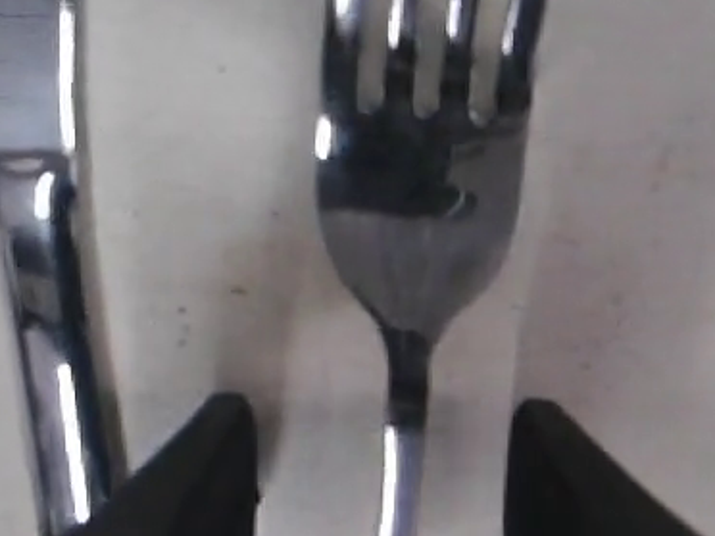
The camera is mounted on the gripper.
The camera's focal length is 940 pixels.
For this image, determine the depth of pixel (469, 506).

5.1in

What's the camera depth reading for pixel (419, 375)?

4.9in

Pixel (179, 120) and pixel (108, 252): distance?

0.8in

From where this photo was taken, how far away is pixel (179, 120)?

4.5in

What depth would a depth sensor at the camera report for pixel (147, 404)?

5.0in

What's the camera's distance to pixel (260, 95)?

4.4in

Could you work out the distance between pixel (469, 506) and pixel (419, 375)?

0.8in

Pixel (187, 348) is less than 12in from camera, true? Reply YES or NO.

YES

